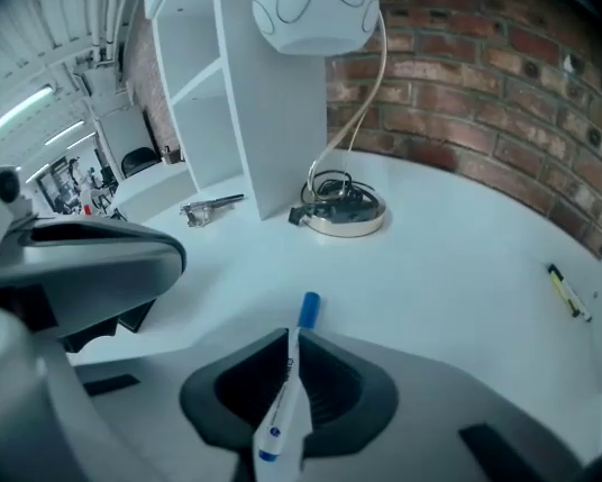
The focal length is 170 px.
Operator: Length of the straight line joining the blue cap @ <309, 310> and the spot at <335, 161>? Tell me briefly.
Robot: Just about 13.8 inches.
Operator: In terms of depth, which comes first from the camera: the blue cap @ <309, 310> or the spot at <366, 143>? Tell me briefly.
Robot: The blue cap @ <309, 310> is closer to the camera.
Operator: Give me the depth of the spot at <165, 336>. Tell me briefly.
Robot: Approximately 5.5 inches.
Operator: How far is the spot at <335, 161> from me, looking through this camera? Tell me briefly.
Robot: About 15.0 inches from the camera.
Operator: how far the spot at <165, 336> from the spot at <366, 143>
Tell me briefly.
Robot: Approximately 20.6 inches.
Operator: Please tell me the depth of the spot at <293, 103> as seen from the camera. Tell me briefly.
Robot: Looks like 9.6 inches.
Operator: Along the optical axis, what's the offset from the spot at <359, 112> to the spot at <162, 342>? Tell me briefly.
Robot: Depth difference is -2.7 inches.
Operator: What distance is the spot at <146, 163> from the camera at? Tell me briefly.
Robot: Looks like 56.6 inches.
